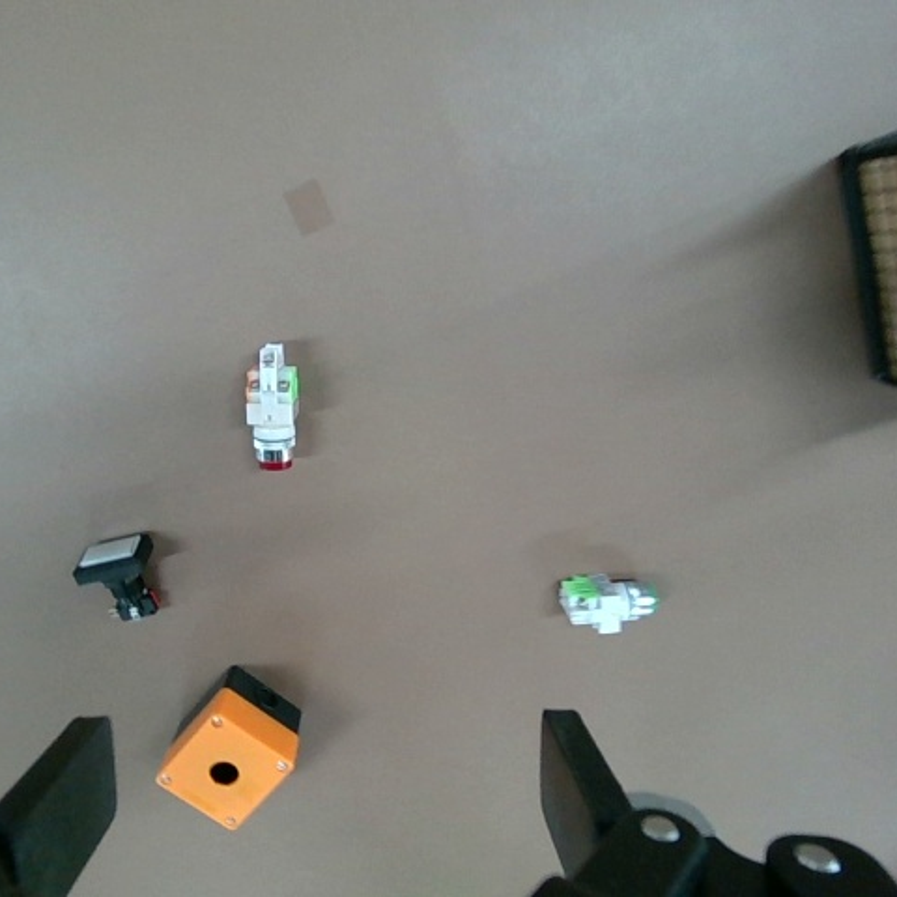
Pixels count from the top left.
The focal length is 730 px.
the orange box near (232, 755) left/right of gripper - left
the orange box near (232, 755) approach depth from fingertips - 33.6 centimeters
